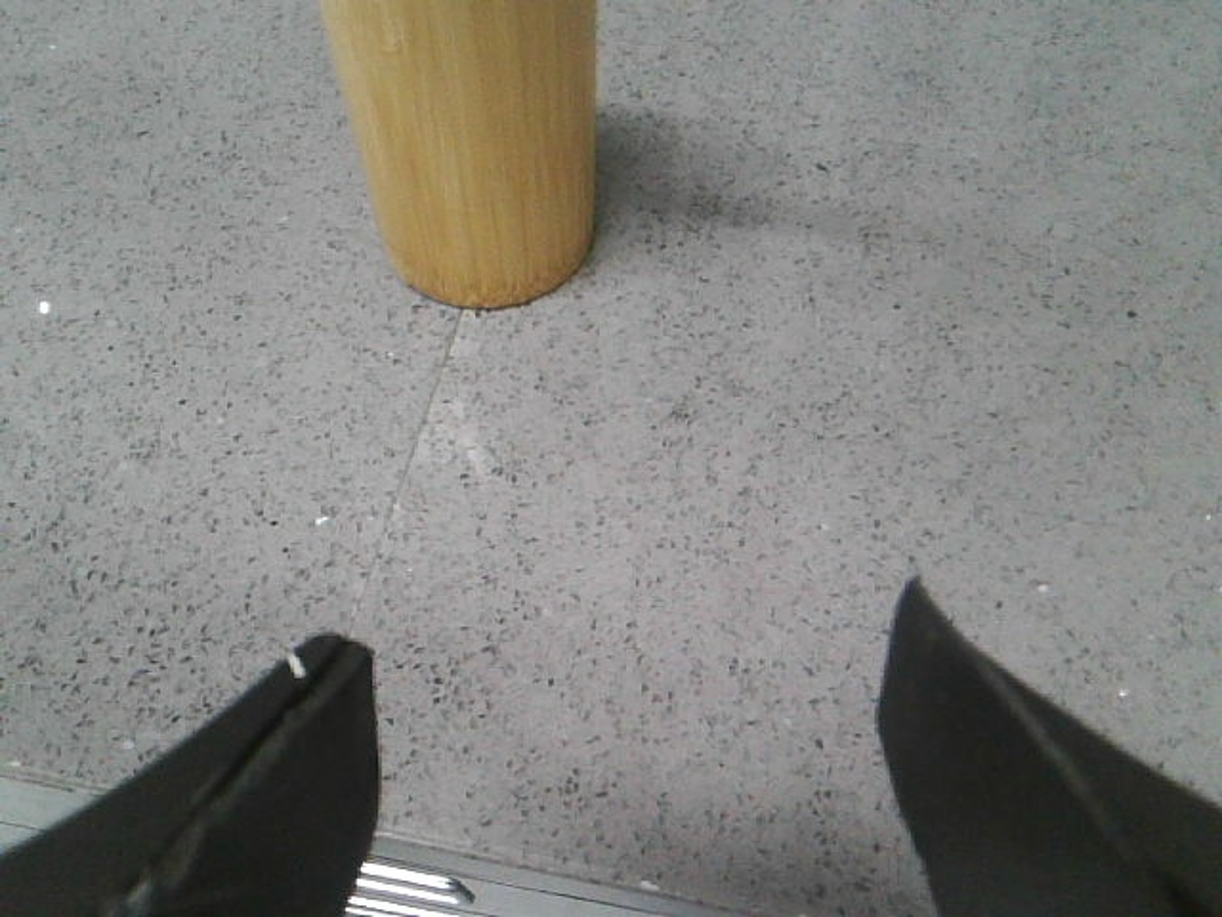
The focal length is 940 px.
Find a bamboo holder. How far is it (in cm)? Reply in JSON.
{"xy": [468, 94], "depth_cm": 26.4}
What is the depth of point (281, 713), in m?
0.092
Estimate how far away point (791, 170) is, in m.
0.381
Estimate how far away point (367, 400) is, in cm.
31.9
